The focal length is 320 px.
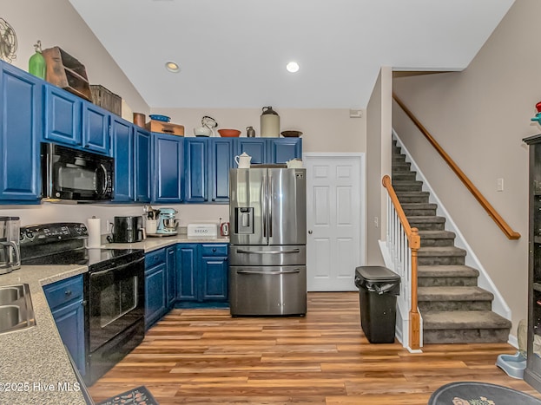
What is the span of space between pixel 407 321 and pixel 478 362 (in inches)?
24.1

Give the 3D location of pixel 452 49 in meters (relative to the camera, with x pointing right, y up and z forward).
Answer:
(2.12, 1.78, 3.70)

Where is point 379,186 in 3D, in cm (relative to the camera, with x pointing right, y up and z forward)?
(139, 20, 403)

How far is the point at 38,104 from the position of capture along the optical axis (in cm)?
238

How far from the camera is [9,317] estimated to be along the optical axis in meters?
1.51

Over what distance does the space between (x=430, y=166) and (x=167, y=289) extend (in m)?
4.07

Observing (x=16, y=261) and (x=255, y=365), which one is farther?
(x=255, y=365)

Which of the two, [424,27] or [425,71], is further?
[425,71]

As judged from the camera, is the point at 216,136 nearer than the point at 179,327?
No

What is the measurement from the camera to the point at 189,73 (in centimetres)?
414

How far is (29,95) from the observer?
2299 millimetres

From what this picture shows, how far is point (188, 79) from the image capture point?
425 cm

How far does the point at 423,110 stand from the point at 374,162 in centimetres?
146

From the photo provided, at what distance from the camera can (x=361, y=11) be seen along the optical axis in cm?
329

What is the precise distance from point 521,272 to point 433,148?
7.23ft

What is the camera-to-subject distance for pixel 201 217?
4769 mm

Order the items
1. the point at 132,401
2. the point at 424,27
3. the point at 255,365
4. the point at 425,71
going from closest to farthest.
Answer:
the point at 132,401 < the point at 255,365 < the point at 424,27 < the point at 425,71

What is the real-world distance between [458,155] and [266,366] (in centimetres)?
345

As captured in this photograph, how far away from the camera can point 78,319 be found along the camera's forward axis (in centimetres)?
227

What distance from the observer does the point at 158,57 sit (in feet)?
12.9

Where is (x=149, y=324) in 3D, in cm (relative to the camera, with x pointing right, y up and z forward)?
(-131, -133, 347)

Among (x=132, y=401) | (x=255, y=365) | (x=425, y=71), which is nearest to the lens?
(x=132, y=401)

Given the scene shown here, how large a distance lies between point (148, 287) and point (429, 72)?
4.47 meters
